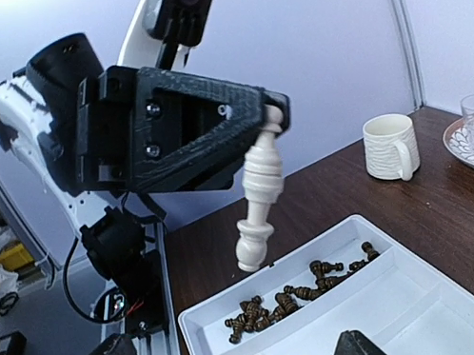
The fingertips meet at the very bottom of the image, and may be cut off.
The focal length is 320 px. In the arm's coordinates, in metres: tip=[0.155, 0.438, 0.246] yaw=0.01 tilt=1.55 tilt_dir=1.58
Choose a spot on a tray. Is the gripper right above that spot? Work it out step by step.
Tray: at (436, 329)
Spot straight below the gripper: below the image
Error right in the image ≈ 0.136 m
Error up in the image ≈ 0.111 m
Image right, in the arm's axes = (cos(yaw), sin(yaw)) = (cos(0.01), sin(0.01)) = (1.000, 0.010)
Image up, in the arm's axes = (-sin(yaw), cos(yaw)) = (-0.010, 1.000)
Move = error right × image right + error up × image up = 0.136 × (1.000, 0.010) + 0.111 × (-0.010, 1.000) = (0.135, 0.112) m
New position = tip + move = (0.155, 0.438) + (0.135, 0.112) = (0.290, 0.550) m
Length of the move = √(0.135² + 0.112²) = 0.175 m
Lined up (within 0.02 m)? 0.175 ≥ 0.02, so no
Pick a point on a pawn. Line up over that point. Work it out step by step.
Pawn: at (365, 246)
Spot straight below the gripper: below the image
Error right in the image ≈ 0.107 m
Error up in the image ≈ 0.258 m
Image right, in the arm's axes = (cos(yaw), sin(yaw)) = (cos(0.01), sin(0.01)) = (1.000, 0.010)
Image up, in the arm's axes = (-sin(yaw), cos(yaw)) = (-0.010, 1.000)
Move = error right × image right + error up × image up = 0.107 × (1.000, 0.010) + 0.258 × (-0.010, 1.000) = (0.104, 0.259) m
New position = tip + move = (0.155, 0.438) + (0.104, 0.259) = (0.259, 0.697) m
Length of the move = √(0.104² + 0.259²) = 0.279 m
Lined up to begin with (within 0.02 m)? 0.279 ≥ 0.02, so no
